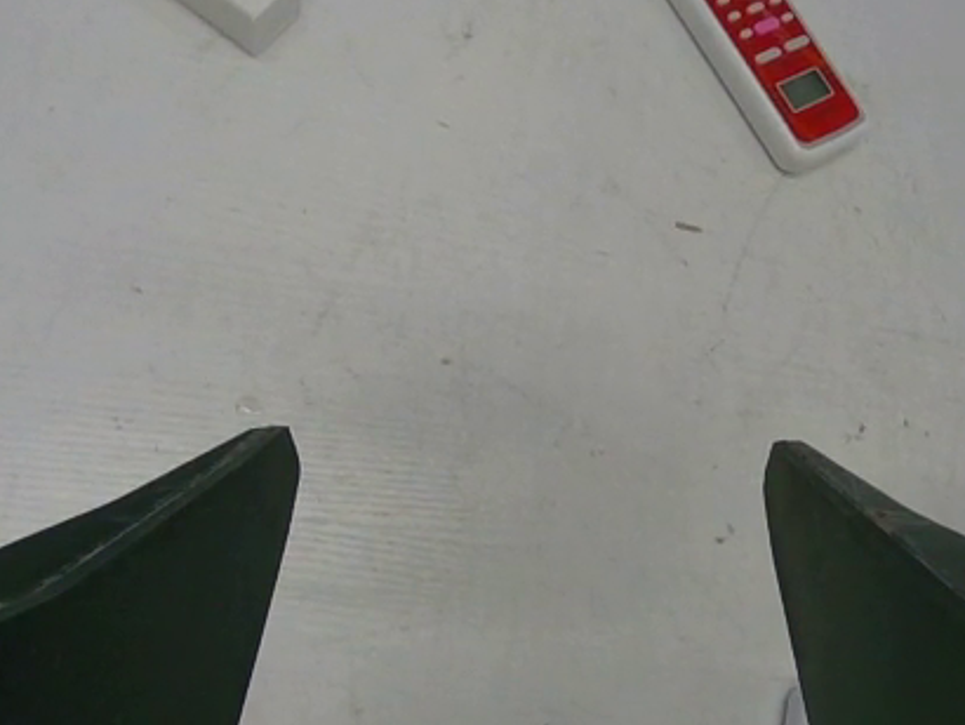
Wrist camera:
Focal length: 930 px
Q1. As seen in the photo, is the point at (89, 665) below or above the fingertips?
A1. below

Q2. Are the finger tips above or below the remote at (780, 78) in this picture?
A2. below

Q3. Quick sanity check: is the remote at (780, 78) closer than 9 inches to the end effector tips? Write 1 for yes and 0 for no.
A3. 0

